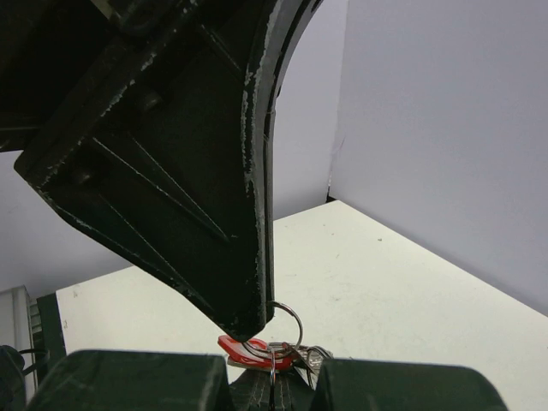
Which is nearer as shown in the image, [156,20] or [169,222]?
[156,20]

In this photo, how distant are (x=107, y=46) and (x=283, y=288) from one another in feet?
1.857

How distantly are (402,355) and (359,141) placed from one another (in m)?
0.535

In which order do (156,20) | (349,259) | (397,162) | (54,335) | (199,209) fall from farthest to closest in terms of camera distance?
(397,162), (349,259), (54,335), (199,209), (156,20)

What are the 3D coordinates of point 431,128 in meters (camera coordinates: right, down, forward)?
(0.334, -0.158, 0.700)

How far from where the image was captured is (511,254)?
25.50 inches

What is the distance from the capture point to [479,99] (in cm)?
61.4

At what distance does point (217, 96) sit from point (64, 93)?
37 mm

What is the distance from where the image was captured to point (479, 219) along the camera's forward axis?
68.0 centimetres

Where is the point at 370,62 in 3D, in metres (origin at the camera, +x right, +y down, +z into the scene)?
(0.223, -0.323, 0.762)

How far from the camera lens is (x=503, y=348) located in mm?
481

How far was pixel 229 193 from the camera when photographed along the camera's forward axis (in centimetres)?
9.2

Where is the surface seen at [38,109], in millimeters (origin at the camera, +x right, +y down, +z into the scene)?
(-57, -23, 81)

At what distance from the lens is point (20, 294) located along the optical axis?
0.564 meters

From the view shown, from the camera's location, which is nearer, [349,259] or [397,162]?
[349,259]

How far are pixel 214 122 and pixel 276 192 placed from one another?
745 mm

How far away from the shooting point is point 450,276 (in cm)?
62.5

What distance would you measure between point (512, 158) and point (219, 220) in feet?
2.233

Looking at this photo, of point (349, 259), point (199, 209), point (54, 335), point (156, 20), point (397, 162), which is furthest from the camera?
point (397, 162)

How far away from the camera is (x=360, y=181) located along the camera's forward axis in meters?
0.896

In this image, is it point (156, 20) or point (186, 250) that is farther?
point (186, 250)

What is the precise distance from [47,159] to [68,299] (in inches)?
24.44

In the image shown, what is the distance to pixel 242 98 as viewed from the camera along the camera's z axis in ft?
0.265
